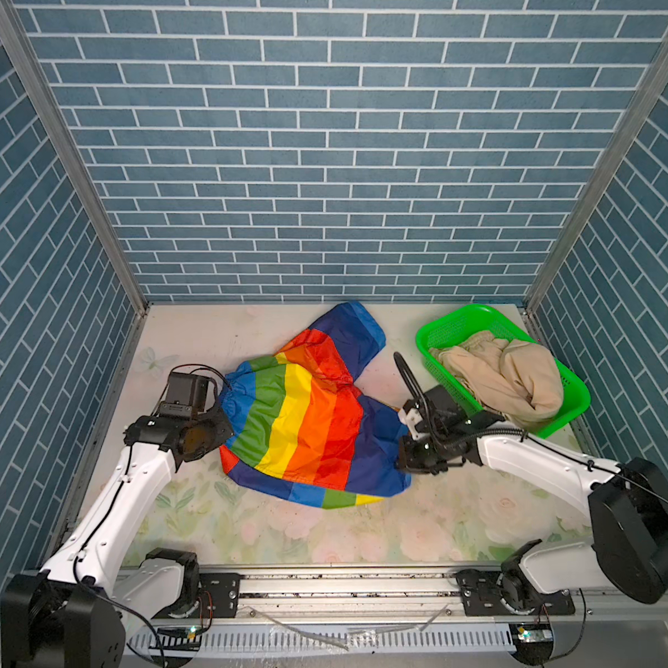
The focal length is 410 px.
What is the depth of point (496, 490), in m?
0.89
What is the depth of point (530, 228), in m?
1.09
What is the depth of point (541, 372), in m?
0.95
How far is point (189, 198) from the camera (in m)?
1.01
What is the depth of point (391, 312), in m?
1.23
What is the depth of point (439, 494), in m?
0.88
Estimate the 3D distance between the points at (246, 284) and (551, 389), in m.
0.86
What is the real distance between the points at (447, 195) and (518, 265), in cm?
34.3
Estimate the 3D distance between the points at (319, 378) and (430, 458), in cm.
32.8
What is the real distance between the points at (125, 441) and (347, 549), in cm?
49.2
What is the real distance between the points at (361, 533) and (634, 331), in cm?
71.1
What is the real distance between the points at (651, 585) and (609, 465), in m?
0.12
